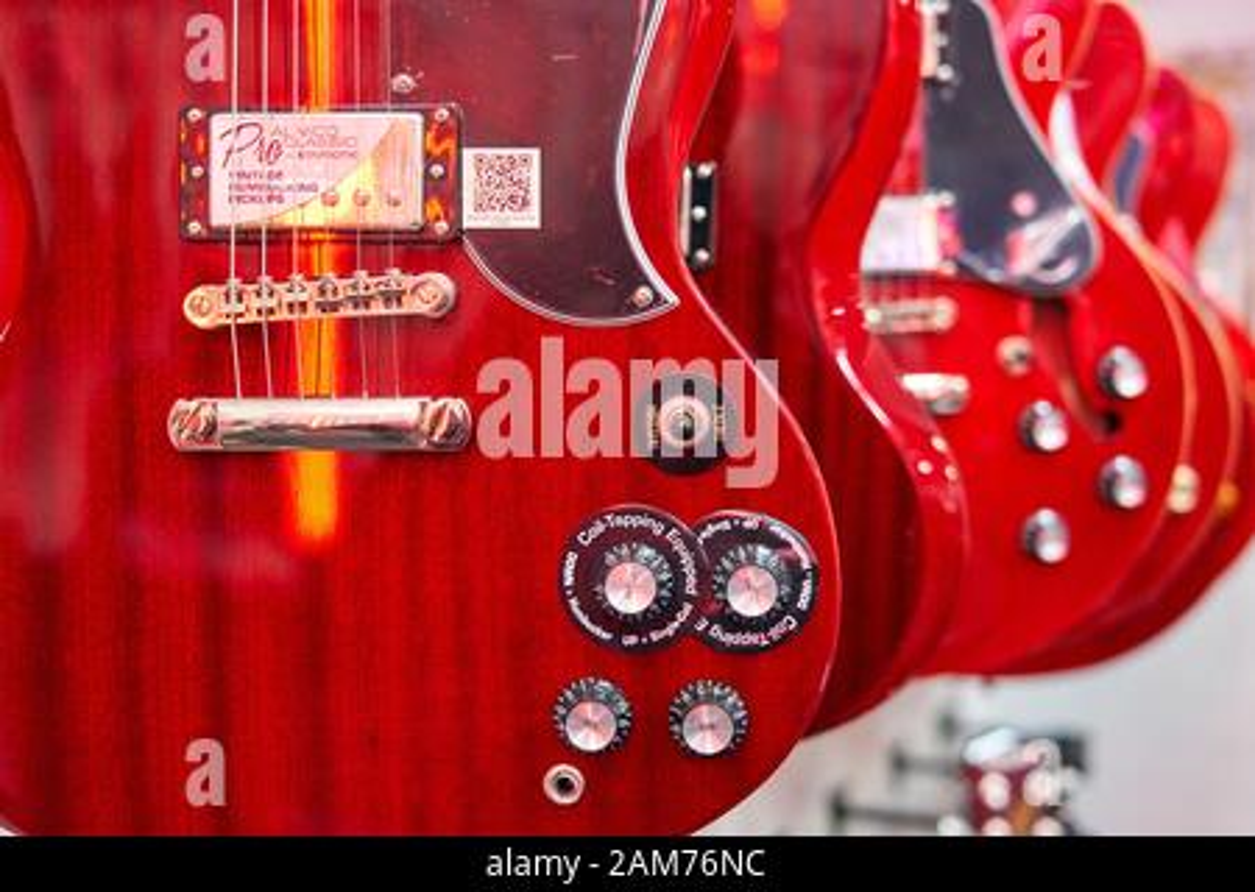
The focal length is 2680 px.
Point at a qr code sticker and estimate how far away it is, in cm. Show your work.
Location: (503, 188)
Opposite edges: (497, 227), (506, 149)
Span in the image = sqrt((506 - 497)^2 + (227 - 149)^2) = 79 px
True span ≈ 2.6 cm
Depth = focal length * true span / span in the image = 2680 * 2.6 / 79 = 88.2 cm
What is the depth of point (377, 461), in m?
0.89
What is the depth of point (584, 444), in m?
0.89
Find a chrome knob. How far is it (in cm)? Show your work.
Location: (592, 717)
Opposite edges: (559, 698), (626, 737)
Span in the image = sqrt((626 - 559)^2 + (737 - 698)^2) = 78 px
True span ≈ 2.5 cm
Depth = focal length * true span / span in the image = 2680 * 2.5 / 78 = 85.9 cm
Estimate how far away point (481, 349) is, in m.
0.89
